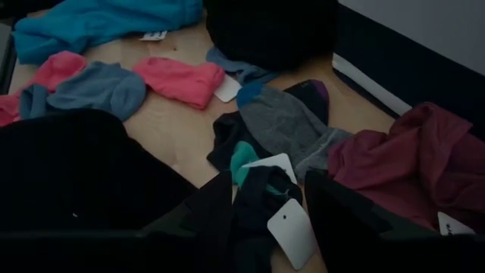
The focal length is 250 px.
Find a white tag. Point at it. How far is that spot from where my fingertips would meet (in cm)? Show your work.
Where the fingertips would meet: pixel (269, 179), depth: about 10.9 cm
White tag: pixel (289, 224), depth: about 20.3 cm
Forward = object depth - fingertip depth = 20.3 - 10.9 = 9.4 cm
Right of the fingertips: about 2.6 cm
Down from the fingertips: about 5.3 cm
Total distance = sqrt(forward^2 + right^2 + down^2) = sqrt(9.4^2 + 2.6^2 + 5.3^2) = 11.1 cm
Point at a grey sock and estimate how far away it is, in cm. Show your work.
Position in the image: (285, 127)
Edge pixels: (237, 99), (327, 158)
Size in pixels = sqrt((327 - 237)^2 + (158 - 99)^2) = 108 px
Real size: about 12.0 cm
Depth = focal length * real size / size in pixels = 250 * 12.0 / 108 = 27.8 cm
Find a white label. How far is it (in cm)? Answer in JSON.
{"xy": [452, 227], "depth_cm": 19.9}
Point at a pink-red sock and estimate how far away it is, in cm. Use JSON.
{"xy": [186, 83], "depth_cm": 31.7}
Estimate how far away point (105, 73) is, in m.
0.327
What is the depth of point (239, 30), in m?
0.336
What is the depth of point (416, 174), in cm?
22.6
